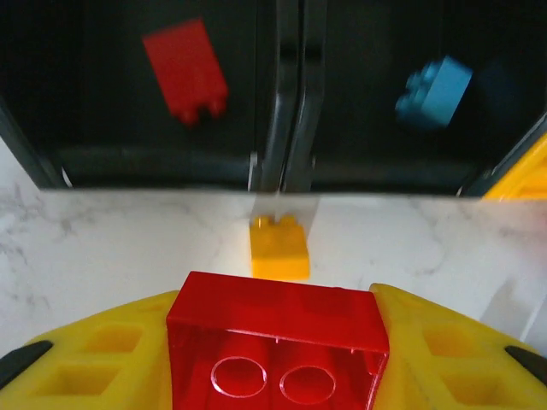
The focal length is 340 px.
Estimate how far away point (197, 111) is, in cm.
17.6
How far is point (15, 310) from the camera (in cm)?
19.4
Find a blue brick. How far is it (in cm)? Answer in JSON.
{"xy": [434, 90], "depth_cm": 18.5}
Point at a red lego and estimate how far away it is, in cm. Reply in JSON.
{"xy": [273, 317], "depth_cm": 7.1}
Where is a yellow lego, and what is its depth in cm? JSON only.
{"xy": [279, 248], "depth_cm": 18.5}
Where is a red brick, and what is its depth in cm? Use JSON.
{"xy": [184, 68], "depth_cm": 16.8}
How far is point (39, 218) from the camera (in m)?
0.193
